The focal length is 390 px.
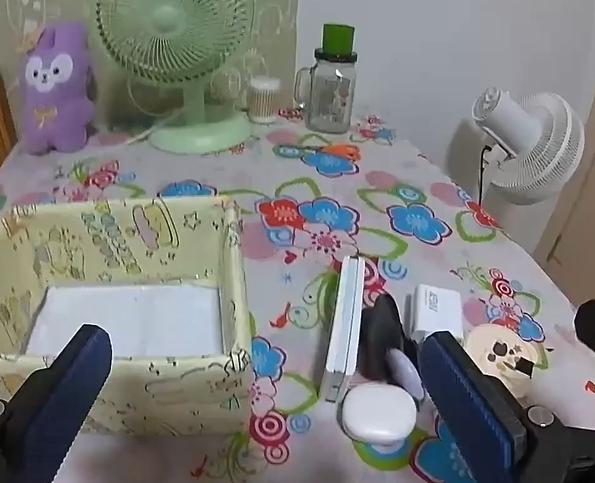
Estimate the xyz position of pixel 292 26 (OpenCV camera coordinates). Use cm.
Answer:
(-0.2, -40.2, 64.9)

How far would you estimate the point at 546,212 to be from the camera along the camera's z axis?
4.089 feet

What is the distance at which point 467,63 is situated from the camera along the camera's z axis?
80.0 cm

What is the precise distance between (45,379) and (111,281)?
10.71 inches

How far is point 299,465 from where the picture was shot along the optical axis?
232 millimetres

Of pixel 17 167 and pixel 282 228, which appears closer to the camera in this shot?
pixel 282 228

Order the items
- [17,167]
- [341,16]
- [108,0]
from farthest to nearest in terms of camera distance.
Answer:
[341,16] > [17,167] > [108,0]

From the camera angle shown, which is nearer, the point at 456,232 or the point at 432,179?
the point at 456,232

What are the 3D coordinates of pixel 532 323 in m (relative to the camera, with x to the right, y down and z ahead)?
(0.245, 0.088, 0.343)

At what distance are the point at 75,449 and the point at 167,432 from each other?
0.244 ft

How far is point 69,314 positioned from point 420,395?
11.69 inches

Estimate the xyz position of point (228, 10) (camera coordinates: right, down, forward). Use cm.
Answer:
(-8.0, -28.5, 41.2)

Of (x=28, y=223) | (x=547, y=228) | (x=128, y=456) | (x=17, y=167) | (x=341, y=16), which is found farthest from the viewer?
(x=547, y=228)

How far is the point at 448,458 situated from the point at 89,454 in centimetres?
25.4

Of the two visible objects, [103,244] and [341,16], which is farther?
[341,16]

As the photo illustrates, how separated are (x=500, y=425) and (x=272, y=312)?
0.279 meters

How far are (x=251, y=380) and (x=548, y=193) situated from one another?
2.633 feet

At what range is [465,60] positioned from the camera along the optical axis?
79.6 cm

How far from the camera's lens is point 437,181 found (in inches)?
21.90

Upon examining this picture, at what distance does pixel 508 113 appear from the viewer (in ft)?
2.346

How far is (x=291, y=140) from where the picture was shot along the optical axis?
62.3 cm

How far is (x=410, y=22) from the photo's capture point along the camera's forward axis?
702mm

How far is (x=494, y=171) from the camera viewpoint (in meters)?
0.833
